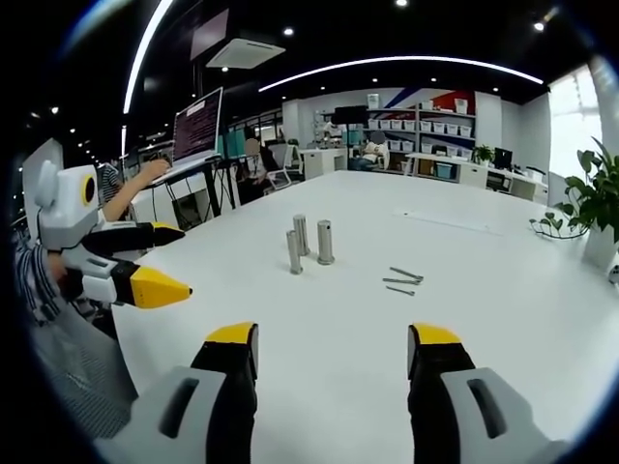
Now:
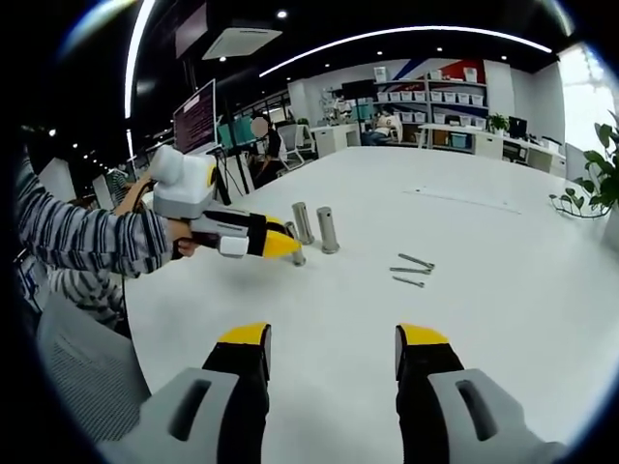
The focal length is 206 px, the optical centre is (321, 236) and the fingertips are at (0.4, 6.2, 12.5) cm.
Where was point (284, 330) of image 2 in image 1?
[279, 332]
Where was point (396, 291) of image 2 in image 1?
[389, 299]
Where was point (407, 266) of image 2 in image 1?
[398, 277]
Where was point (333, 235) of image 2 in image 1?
[329, 247]
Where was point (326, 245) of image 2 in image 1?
[322, 256]
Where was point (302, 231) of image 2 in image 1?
[299, 242]
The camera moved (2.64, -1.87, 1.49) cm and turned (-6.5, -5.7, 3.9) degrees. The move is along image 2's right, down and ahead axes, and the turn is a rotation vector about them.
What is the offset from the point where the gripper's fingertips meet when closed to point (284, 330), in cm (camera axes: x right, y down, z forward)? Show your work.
In image 1: (279, 332)
Lens distortion: small
With the camera's turn undone = (279, 332) rotated by (6.5, 5.7, -3.9) degrees = (307, 306)
Shift in y = 306 - 330 = -24 px
Pixels from centre = 306 - 236 = 70 px
Depth = (focal length * move down - pixels from centre * move ahead) / shift = (206 * (-1.87) - 70 * 1.49) / (-24) = (-385.22 - 104.3) / (-24) = -489.52 / (-24) = 20.4 cm
Right of the camera ≈ -4.0 cm
Down from the camera ≈ 10.1 cm
From the fingertips = (right, down, depth) - fingertips = (-4.0, 10.1, 20.4) - (0.4, 6.2, 12.5) = (-4.4, 3.9, 7.9) cm
Would the fingertips close on that exact spot? no
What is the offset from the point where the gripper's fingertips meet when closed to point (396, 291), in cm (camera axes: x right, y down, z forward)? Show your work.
In image 1: (389, 299)
Lens distortion: small
With the camera's turn undone = (389, 299) rotated by (6.5, 5.7, -3.9) degrees = (414, 271)
Shift in y = 271 - 291 = -20 px
Pixels from centre = 271 - 236 = 35 px
Depth = (focal length * move down - pixels from centre * move ahead) / shift = (206 * (-1.87) - 35 * 1.49) / (-20) = (-385.22 - 52.15) / (-20) = -437.37 / (-20) = 21.9 cm
Right of the camera ≈ 8.5 cm
Down from the camera ≈ 6.3 cm
From the fingertips = (right, down, depth) - fingertips = (8.5, 6.3, 21.9) - (0.4, 6.2, 12.5) = (8.1, 0.1, 9.4) cm
Would the fingertips close on that exact spot? no
